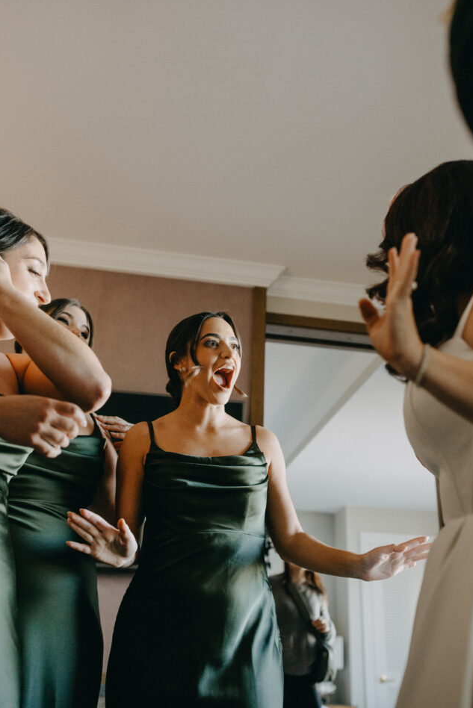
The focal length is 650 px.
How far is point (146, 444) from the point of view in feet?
5.72

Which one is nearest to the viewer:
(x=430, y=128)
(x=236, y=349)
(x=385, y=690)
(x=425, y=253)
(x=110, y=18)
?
(x=425, y=253)

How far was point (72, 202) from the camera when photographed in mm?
3536

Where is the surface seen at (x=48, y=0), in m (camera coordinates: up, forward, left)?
(1.30, 2.38, 0.69)

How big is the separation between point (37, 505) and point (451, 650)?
0.98m

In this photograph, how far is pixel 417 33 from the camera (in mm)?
2445

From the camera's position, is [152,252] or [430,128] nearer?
[430,128]

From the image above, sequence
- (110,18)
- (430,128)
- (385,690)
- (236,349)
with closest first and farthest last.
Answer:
(236,349) < (110,18) < (430,128) < (385,690)

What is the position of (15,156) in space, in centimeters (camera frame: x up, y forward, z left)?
(98, 322, 109)

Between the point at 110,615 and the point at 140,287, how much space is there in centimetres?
185

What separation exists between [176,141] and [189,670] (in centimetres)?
235

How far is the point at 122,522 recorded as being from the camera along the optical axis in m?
1.47

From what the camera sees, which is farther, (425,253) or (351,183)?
(351,183)

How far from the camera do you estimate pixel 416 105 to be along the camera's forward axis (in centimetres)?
278

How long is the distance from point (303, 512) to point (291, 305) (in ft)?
21.1

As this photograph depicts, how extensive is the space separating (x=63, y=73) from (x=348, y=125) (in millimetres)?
1252

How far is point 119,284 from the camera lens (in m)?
3.97

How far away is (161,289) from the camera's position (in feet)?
13.1

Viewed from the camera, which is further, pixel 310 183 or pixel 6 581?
pixel 310 183

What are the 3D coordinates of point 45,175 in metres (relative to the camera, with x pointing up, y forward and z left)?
(0.92, 3.35, 0.98)

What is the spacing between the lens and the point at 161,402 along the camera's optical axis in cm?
366

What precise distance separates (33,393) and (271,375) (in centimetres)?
421

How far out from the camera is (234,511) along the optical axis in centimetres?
163
